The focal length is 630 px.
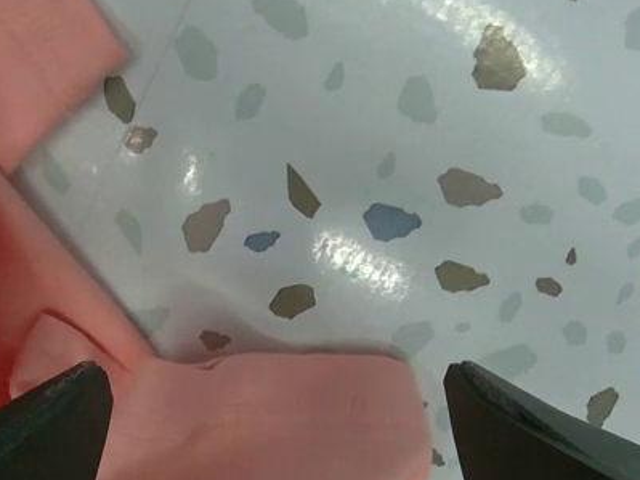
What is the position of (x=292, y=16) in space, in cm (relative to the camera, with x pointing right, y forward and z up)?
(-0.8, 18.4, 6.3)

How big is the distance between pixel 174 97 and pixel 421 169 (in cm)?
7.8

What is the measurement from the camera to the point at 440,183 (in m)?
0.205

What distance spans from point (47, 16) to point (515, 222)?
0.503 ft

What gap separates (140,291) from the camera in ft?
0.684

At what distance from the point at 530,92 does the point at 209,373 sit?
0.445ft

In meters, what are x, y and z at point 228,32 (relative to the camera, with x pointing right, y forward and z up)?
(-0.026, 0.184, 0.058)

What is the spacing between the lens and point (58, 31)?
0.568ft

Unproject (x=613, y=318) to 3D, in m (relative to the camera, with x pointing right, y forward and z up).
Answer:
(0.104, 0.227, -0.028)

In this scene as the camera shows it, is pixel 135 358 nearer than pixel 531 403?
No

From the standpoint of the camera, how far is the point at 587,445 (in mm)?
92

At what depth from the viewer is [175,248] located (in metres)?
0.204

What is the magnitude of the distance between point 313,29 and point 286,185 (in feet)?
0.151

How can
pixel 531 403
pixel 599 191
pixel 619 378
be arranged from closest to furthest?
1. pixel 531 403
2. pixel 599 191
3. pixel 619 378

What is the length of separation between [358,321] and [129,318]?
0.079 m

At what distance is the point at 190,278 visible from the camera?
0.684 ft

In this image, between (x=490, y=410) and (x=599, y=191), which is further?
(x=599, y=191)

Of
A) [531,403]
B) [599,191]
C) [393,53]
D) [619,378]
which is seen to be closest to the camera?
[531,403]

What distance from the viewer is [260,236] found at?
0.206 m

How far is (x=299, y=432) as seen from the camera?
20.4 cm

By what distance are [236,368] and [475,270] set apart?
0.288 ft

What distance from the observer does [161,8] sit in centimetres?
18.0
